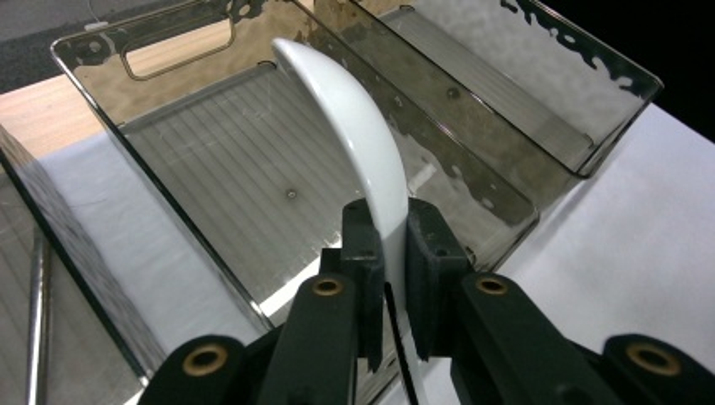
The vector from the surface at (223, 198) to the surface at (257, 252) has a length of 4.8cm.
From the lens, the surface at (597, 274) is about 28.2cm away.
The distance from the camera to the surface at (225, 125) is 29.3cm.
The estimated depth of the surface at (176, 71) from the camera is 28.1cm.
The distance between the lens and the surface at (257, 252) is 24.5cm.
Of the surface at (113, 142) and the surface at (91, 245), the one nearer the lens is the surface at (91, 245).
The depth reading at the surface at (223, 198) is 26.0cm.
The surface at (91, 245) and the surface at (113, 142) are 8.5cm apart.
